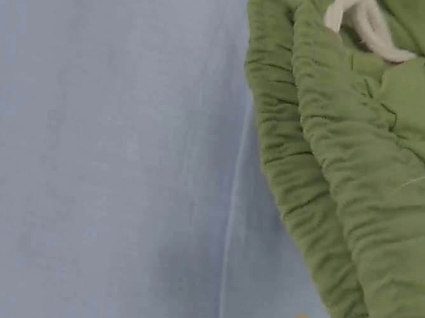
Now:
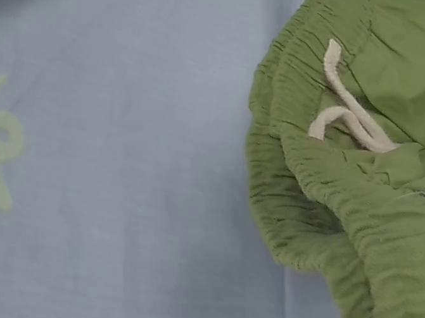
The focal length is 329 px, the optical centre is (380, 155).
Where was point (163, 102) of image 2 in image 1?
out of view
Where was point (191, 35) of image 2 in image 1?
out of view
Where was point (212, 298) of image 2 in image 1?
[142, 170]
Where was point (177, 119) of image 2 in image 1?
out of view
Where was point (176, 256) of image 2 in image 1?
[109, 116]
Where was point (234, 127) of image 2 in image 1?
out of view
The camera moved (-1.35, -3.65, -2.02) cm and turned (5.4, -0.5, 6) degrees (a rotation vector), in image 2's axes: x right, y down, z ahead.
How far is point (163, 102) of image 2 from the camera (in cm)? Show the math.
Match in image 1: out of view, so can't triangulate
Depth ≈ 13.0 cm
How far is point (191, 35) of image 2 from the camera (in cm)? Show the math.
Match in image 1: out of view, so can't triangulate
Depth ≈ 14.5 cm
